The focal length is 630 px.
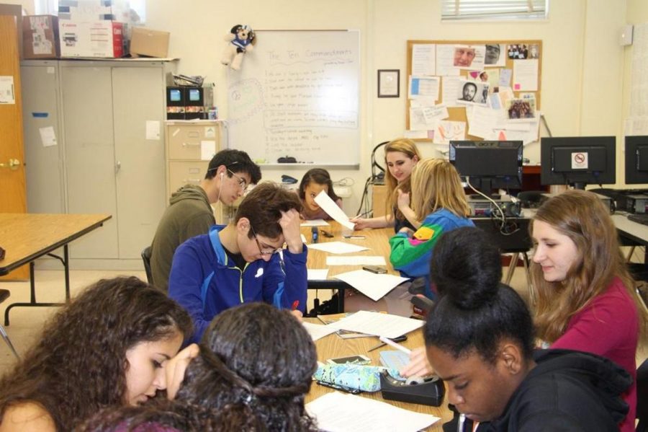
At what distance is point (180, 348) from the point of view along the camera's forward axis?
4.62 feet

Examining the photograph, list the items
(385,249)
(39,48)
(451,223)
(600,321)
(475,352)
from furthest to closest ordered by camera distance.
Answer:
(39,48), (385,249), (451,223), (600,321), (475,352)

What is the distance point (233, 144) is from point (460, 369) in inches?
208

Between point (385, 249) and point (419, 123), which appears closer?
point (385, 249)

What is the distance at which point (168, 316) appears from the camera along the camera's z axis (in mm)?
1342

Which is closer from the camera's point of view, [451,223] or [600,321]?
[600,321]

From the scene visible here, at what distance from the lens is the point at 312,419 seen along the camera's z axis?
910 millimetres

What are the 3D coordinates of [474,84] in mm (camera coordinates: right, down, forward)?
(1445, -1269, 6094)

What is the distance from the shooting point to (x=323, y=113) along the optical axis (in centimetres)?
620

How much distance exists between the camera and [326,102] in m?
6.18

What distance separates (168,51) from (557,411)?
579 cm

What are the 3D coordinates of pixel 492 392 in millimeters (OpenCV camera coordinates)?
(326, 341, 1223)

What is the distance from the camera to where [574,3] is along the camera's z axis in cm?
607

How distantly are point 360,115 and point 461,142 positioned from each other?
6.89 ft

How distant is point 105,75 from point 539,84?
4.12 metres

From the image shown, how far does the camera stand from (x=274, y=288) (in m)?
2.54

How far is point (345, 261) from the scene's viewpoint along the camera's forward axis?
3.33 m

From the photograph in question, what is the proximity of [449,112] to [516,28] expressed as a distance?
1032mm

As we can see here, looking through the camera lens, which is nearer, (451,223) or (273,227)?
(273,227)

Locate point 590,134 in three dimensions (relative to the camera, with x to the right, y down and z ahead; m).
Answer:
(2.57, -0.79, 6.12)

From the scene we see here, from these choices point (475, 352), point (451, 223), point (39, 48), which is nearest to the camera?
point (475, 352)

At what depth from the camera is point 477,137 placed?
6141 mm

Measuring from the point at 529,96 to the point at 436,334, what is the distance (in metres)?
5.35
